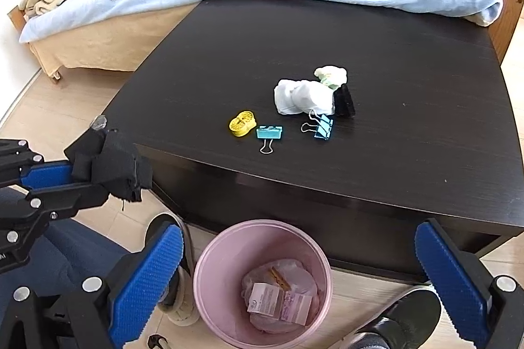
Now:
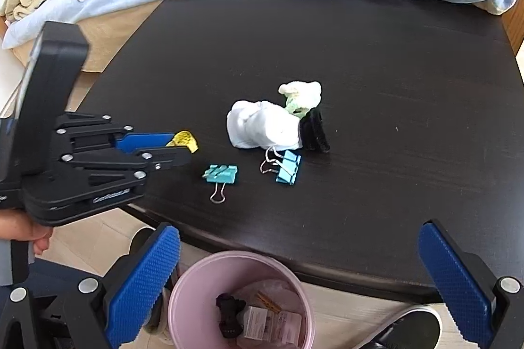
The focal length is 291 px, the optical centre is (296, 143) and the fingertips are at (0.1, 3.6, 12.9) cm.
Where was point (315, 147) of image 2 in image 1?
[345, 112]
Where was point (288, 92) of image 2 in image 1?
[322, 73]
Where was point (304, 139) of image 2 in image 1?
[337, 106]
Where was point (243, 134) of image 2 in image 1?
[289, 101]
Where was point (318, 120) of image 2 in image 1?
[348, 91]
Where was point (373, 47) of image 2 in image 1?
[383, 48]
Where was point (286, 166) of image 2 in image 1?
[323, 125]
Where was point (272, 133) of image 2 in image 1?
[315, 98]
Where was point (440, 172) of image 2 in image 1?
[440, 137]
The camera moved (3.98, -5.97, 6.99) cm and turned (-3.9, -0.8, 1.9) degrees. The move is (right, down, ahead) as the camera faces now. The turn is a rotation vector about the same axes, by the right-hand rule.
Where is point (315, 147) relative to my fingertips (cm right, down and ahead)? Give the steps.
Match in image 1: (345, 112)
Lens distortion: small
Corrected for the turn = (345, 112) rotated by (3.9, 0.8, -1.9) degrees = (348, 90)
Parallax in y = 90 - 147 = -57 px
Pixels from centre = 90 - 143 = -53 px
Depth = (focal length * move down - pixels from centre * move ahead) / parallax = (291 * (-5.97) - (-53) * 6.99) / (-57) = (-1737.27 - (-370.47)) / (-57) = -1366.8 / (-57) = 24.0 cm
Right of the camera = (x - centre x) * depth / focal length = (315 - 296) * 24.0 / 291 = 1.6 cm
Down from the camera = (y - centre y) * depth / focal length = (147 - 143) * 24.0 / 291 = 0.3 cm
Offset = (right, down, depth) - fingertips = (1.6, 0.3, 24.0) - (0.1, 3.6, 12.9) = (1.5, -3.3, 11.1) cm
Is that point where the fingertips would close? no
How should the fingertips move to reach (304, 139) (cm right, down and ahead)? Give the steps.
Match in image 1: (337, 106)
Lens distortion: small
Corrected for the turn = (337, 106) rotated by (3.9, 0.8, -1.9) degrees = (340, 84)
Parallax in y = 84 - 139 = -55 px
Pixels from centre = 84 - 143 = -59 px
Depth = (focal length * move down - pixels from centre * move ahead) / parallax = (291 * (-5.97) - (-59) * 6.99) / (-55) = (-1737.27 - (-412.41)) / (-55) = -1324.86 / (-55) = 24.1 cm
Right of the camera = (x - centre x) * depth / focal length = (304 - 296) * 24.1 / 291 = 0.7 cm
Down from the camera = (y - centre y) * depth / focal length = (139 - 143) * 24.1 / 291 = -0.3 cm
Offset = (right, down, depth) - fingertips = (0.7, -0.3, 24.1) - (0.1, 3.6, 12.9) = (0.6, -3.9, 11.2) cm
Is that point where the fingertips would close? no
